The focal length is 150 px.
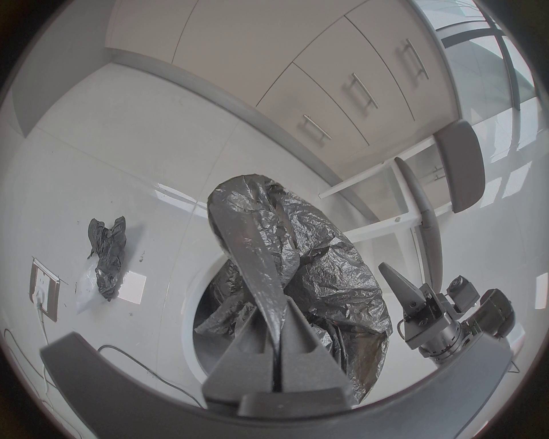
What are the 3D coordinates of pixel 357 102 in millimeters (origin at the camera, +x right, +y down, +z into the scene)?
(291, -411, 391)

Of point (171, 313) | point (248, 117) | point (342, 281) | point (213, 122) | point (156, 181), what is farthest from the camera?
point (248, 117)

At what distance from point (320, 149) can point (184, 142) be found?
1.800 ft

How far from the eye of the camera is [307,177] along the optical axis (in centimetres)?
75.4

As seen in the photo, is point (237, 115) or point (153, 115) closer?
point (153, 115)

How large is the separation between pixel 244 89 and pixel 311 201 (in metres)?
0.566

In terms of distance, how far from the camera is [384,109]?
376 millimetres

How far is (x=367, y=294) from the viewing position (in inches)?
4.73

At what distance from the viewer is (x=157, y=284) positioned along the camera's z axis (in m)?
0.271

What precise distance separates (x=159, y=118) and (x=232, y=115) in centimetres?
30.9

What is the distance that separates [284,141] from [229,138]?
0.884ft

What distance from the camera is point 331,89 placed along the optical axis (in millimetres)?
373

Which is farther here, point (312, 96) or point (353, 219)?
point (353, 219)

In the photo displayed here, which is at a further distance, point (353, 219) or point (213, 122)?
point (353, 219)

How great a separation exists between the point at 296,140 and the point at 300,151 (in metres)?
0.082

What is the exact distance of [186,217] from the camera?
356mm

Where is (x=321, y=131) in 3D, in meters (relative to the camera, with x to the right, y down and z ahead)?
(0.189, -0.359, 0.527)

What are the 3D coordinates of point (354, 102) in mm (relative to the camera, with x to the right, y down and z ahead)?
(280, -412, 392)

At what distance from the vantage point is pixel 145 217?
0.292 meters

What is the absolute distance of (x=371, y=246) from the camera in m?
1.091

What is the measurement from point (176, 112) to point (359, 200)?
42.56 inches

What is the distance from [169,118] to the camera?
37.8cm

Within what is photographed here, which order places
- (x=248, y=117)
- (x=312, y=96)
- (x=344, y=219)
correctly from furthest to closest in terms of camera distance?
(x=344, y=219) → (x=248, y=117) → (x=312, y=96)
